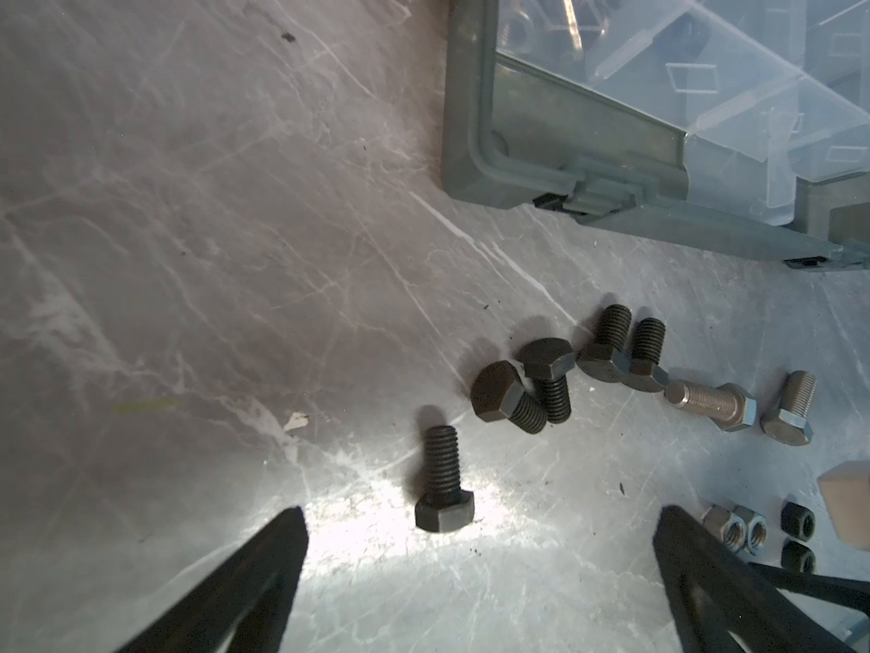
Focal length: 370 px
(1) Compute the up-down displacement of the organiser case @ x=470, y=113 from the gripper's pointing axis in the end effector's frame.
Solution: up 3.6 in
